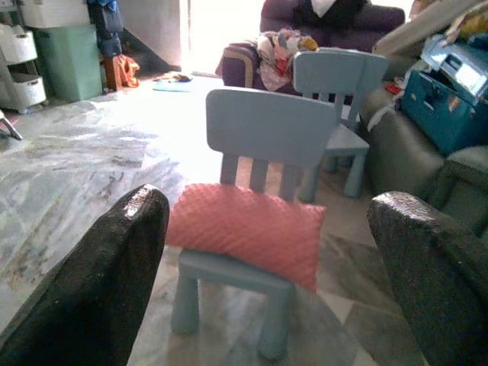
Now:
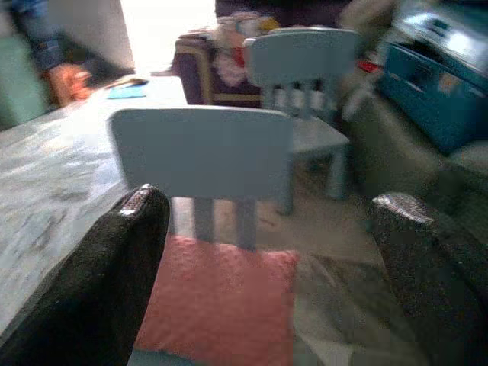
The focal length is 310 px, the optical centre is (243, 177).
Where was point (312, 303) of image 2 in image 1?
[324, 267]
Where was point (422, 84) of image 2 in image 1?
[434, 103]
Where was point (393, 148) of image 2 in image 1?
[406, 152]
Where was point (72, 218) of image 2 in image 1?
[128, 180]
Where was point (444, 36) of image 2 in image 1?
[457, 69]
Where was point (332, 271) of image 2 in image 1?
[342, 248]
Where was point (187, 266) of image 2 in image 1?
[247, 203]
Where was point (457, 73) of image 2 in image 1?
[462, 97]
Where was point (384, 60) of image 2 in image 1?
[407, 84]
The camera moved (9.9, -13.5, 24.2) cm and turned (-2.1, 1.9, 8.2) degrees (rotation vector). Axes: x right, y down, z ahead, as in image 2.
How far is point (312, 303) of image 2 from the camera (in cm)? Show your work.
Match in image 1: (324, 267)
Lens distortion: small
Corrected for the turn = (324, 267) rotated by (2.1, -1.9, -8.2) degrees = (323, 243)
Parallax in y = 243 - 303 = -60 px
Pixels from centre = 243 - 177 = 66 px
Depth = (focal length × move down - pixels from centre × move ahead) / parallax = (310 × (-13.5) - 66 × 24.2) / (-60) = (-4185 - 1597.2) / (-60) = -5782.2 / (-60) = 96.4 cm
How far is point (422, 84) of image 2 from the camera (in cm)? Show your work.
Match in image 1: (434, 103)
Lens distortion: small
Corrected for the turn = (434, 103) rotated by (2.1, -1.9, -8.2) degrees = (409, 67)
Parallax in y = 67 - 84 = -17 px
Pixels from centre = 67 - 177 = -110 px
Depth = (focal length × move down - pixels from centre × move ahead) / parallax = (310 × (-13.5) - (-110) × 24.2) / (-17) = (-4185 - (-2662)) / (-17) = -1523 / (-17) = 89.6 cm
